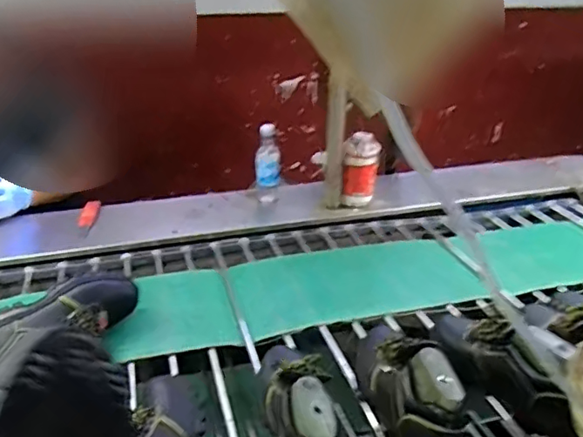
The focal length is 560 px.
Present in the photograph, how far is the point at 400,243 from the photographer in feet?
5.067

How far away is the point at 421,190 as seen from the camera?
1.688m

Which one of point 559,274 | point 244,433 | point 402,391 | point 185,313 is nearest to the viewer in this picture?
point 402,391

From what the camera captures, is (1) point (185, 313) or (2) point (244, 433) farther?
(2) point (244, 433)

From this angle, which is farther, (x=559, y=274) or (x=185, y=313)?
(x=559, y=274)

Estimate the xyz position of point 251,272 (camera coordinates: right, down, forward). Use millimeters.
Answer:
(-93, 126, 1294)

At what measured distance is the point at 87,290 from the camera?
107.6 centimetres

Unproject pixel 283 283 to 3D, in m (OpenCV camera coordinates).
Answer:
(-0.018, 0.147, 1.268)

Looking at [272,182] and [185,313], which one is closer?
[185,313]

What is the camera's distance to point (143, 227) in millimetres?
1545

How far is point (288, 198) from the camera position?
1603 millimetres

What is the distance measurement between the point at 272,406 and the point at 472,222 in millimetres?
1078

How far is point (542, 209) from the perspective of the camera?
1729mm

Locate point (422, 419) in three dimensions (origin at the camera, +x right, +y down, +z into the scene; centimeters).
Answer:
(17.9, 27.5, 76.4)

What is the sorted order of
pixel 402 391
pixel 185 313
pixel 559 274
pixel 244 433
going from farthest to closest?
pixel 559 274
pixel 244 433
pixel 185 313
pixel 402 391

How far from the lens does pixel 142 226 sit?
155.0cm

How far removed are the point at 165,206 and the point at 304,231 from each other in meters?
0.411

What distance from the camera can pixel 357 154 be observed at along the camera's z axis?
155.7 centimetres

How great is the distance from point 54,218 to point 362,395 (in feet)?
3.393

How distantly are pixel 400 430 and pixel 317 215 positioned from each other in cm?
85.3

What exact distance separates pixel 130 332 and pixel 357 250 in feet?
2.100

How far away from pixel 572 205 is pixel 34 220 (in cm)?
160.3

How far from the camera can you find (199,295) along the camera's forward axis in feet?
3.970
